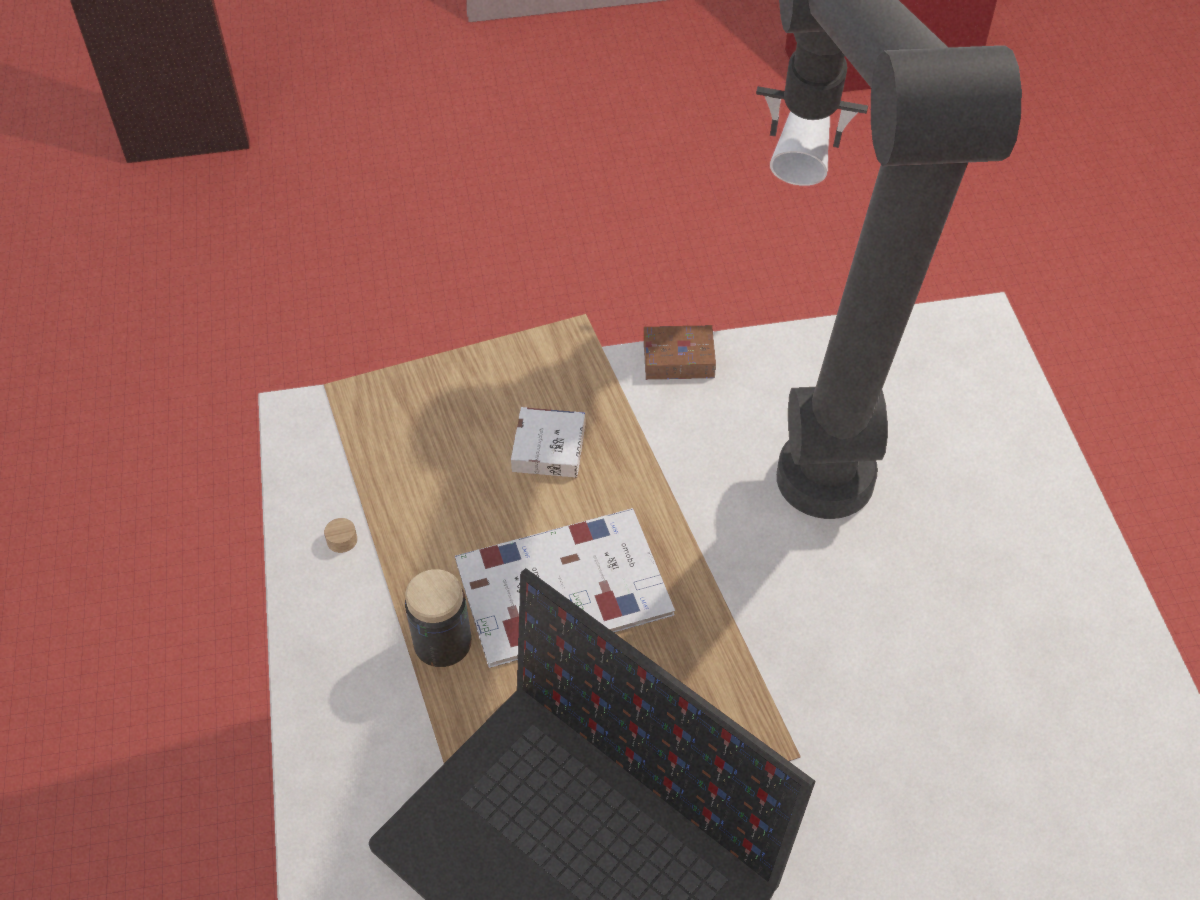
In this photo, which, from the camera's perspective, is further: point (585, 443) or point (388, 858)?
point (585, 443)

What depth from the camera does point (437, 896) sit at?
1405mm

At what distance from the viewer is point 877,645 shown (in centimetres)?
159.2

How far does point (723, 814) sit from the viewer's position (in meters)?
1.387

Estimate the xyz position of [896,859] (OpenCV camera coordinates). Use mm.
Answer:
(302, 417, 1440)

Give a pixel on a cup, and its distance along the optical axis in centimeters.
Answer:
[802, 151], 170.8 centimeters

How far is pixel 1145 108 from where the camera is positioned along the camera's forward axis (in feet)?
10.922

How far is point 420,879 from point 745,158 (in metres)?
2.178

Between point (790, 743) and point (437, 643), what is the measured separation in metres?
0.394

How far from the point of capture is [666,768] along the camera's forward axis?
141.3 cm

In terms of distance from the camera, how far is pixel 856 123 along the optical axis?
10.830 feet

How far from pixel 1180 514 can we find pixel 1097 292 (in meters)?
0.568

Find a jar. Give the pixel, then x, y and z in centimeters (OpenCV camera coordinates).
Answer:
(438,618), at (-17.0, 17.8, 149.2)

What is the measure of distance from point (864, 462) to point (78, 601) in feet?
4.950

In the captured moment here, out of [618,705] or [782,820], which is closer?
[782,820]

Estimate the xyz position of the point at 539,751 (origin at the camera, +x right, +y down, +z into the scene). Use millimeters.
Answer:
(-64, 320, 1500)

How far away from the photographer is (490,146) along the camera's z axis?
3.258 meters

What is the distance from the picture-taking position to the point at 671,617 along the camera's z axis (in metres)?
1.613

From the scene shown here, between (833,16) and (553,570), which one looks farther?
(553,570)
